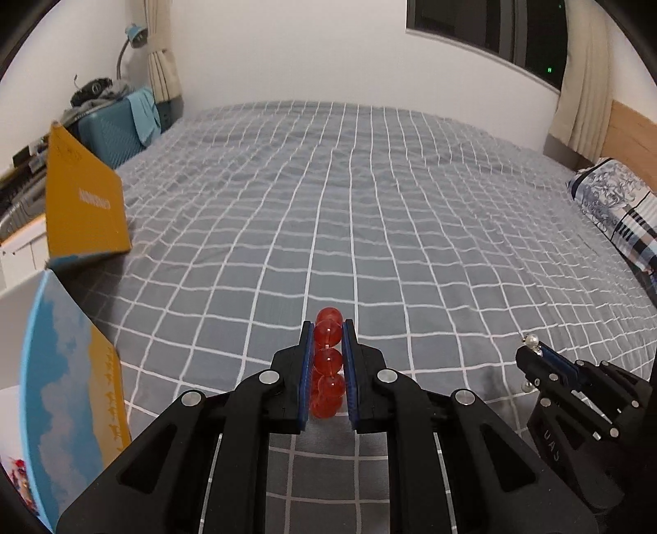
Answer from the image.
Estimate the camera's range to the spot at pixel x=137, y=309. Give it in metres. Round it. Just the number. 0.22
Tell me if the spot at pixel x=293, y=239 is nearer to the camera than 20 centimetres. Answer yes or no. no
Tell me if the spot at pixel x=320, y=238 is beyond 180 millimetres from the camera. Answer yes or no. yes
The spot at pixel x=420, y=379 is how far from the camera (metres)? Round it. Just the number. 0.19
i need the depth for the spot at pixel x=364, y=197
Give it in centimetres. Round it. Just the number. 43
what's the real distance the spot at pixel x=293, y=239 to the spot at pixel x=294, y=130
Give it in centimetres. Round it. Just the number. 53
